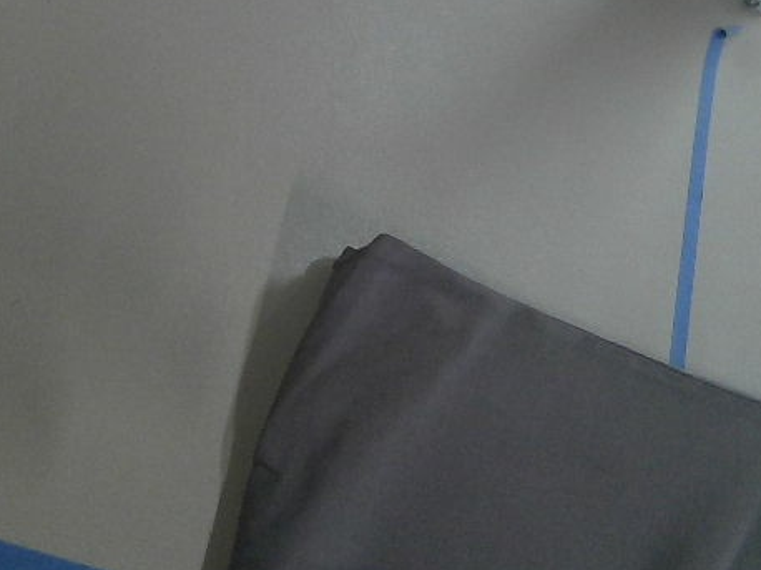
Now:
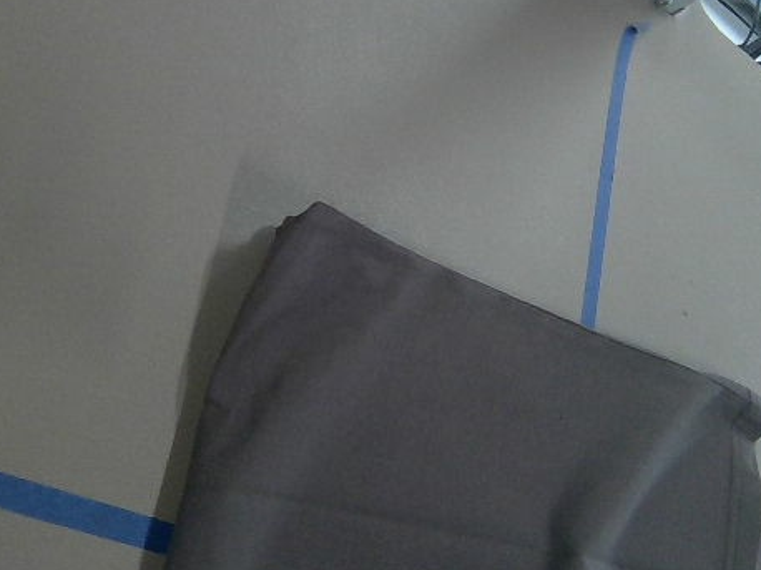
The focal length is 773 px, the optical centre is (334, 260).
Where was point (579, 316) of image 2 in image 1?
[668, 354]
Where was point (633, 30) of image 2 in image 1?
[722, 34]
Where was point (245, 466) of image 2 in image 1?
[298, 537]
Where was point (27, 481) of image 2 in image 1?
[50, 560]
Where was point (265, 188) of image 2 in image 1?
[321, 215]
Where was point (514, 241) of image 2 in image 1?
[596, 271]
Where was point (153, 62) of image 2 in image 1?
[198, 73]
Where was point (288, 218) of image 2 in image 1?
[348, 250]
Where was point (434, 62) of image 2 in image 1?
[507, 70]
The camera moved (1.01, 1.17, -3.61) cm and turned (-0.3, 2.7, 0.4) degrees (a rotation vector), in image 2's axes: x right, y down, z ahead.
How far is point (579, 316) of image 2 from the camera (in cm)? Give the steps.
In image 1: (668, 354)
Lens distortion: small
Without the rotation = (668, 354) rotated by (0.3, -2.7, -0.4) degrees = (626, 346)
Disparity in x = 626 - 579 = 47 px
Pixels from centre = 626 - 334 = 292 px
Depth = (focal length * move right - pixels from centre * move ahead) / disparity = (773 * 1.01 - 292 * (-3.61)) / 47 = (780.73 - (-1054.12)) / 47 = 1834.85 / 47 = 39.0 cm
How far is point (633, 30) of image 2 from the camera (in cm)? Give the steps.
In image 1: (722, 34)
Lens distortion: small
Without the rotation = (722, 34) rotated by (0.3, -2.7, -0.4) degrees = (676, 32)
Disparity in x = 676 - 633 = 43 px
Pixels from centre = 676 - 334 = 342 px
Depth = (focal length * move right - pixels from centre * move ahead) / disparity = (773 * 1.01 - 342 * (-3.61)) / 43 = (780.73 - (-1234.62)) / 43 = 2015.35 / 43 = 46.9 cm
